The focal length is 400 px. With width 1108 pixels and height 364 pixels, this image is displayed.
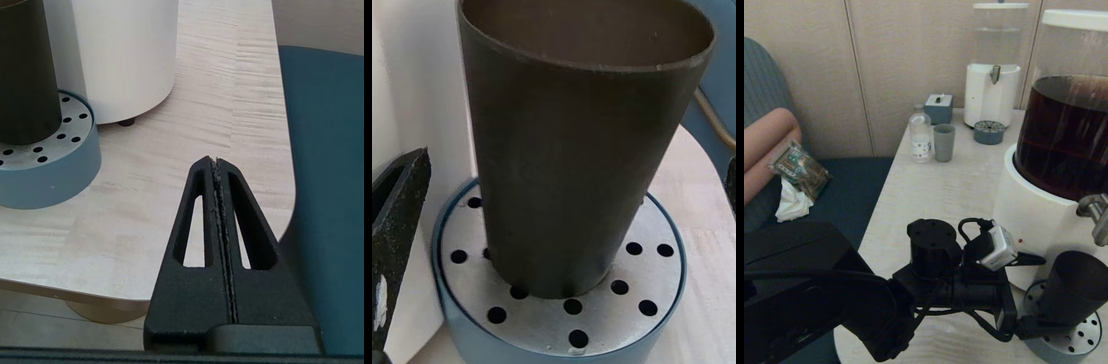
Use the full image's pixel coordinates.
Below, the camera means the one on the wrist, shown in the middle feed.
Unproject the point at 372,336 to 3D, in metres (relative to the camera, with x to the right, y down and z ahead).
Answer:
(-0.038, 0.032, 0.082)

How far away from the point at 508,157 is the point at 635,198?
0.049m

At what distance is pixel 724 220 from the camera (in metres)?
0.289

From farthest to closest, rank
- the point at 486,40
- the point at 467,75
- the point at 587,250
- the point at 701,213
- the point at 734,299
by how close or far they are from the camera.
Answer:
the point at 701,213 > the point at 734,299 > the point at 587,250 > the point at 467,75 > the point at 486,40

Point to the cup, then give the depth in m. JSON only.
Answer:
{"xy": [572, 137], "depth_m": 0.109}

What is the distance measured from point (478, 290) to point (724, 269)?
16.3 centimetres

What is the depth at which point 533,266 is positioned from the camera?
0.524 ft

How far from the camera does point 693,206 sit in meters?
0.298

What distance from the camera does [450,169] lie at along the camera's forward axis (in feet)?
0.621

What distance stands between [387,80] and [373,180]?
29 mm

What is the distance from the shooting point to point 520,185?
5.10 inches

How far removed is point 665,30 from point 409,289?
0.449 ft

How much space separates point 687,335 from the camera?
0.222m

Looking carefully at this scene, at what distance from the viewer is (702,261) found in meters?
0.260

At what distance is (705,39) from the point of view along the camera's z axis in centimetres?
12.2

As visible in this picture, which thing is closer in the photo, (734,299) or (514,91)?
(514,91)

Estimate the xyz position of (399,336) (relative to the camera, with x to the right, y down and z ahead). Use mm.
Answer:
(-64, 63, 163)

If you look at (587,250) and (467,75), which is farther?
(587,250)
